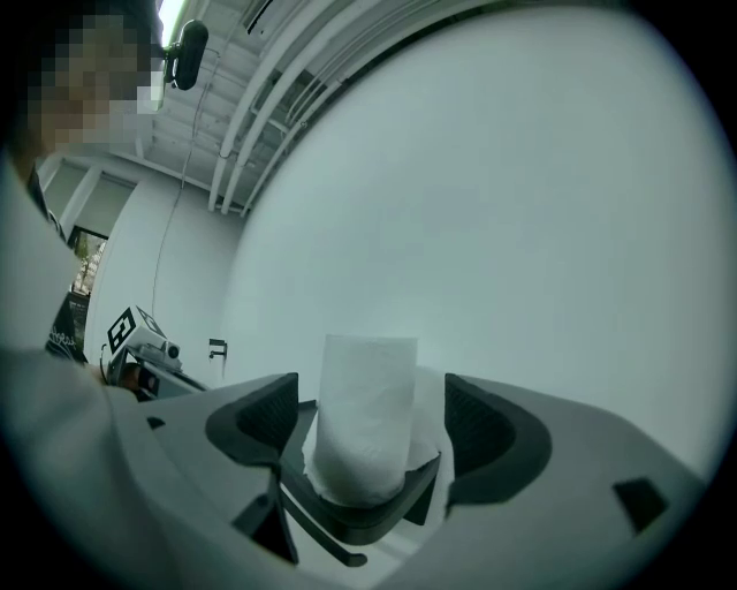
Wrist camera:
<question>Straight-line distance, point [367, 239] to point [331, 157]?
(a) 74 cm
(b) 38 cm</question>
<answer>b</answer>
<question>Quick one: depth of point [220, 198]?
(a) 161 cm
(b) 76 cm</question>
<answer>a</answer>
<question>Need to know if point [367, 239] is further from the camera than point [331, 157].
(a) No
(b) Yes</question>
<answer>a</answer>
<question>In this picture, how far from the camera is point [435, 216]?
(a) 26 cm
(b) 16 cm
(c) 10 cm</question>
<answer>b</answer>
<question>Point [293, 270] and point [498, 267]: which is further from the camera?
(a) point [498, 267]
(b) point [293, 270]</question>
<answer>b</answer>
